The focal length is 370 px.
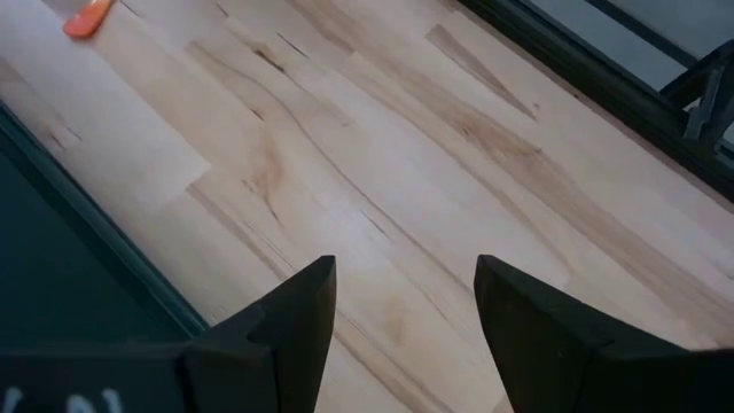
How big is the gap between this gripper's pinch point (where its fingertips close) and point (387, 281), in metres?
0.112

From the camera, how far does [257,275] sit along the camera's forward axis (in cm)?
21.3

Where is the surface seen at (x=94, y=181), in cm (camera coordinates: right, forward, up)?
(-16.7, 22.4, 1.7)

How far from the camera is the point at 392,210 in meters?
0.234

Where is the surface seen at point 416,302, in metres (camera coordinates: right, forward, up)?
(0.026, 0.216, -0.053)

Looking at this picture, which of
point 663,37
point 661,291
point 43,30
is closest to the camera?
point 661,291

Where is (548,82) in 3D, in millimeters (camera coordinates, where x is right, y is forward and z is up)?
(132, 279, 95)

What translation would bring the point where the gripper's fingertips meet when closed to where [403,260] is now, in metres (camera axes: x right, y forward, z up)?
(0.008, 0.114, -0.012)

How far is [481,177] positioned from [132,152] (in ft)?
0.728

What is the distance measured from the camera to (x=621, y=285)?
230mm

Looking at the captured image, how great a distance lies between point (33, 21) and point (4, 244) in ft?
0.533

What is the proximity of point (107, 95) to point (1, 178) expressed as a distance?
0.075 m

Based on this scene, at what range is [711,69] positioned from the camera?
0.885 feet

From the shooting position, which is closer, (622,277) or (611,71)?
(622,277)

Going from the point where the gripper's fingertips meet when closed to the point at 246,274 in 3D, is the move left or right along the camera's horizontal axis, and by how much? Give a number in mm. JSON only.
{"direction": "left", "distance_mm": 82}

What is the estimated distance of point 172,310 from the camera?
0.616 feet

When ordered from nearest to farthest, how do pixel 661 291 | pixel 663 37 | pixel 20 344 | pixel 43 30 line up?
pixel 20 344, pixel 661 291, pixel 43 30, pixel 663 37

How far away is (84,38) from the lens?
0.258 m

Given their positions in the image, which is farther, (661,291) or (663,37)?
(663,37)

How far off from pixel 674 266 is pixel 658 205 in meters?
0.041

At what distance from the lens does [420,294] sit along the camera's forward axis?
218 millimetres

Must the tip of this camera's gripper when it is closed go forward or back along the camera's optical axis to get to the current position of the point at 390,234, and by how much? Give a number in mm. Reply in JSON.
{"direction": "forward", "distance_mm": 119}

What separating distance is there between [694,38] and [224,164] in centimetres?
195.9

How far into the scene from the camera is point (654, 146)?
0.268 m

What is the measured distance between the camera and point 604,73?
26.8 centimetres

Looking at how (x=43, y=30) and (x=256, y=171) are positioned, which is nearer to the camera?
(x=256, y=171)

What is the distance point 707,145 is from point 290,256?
27.2cm
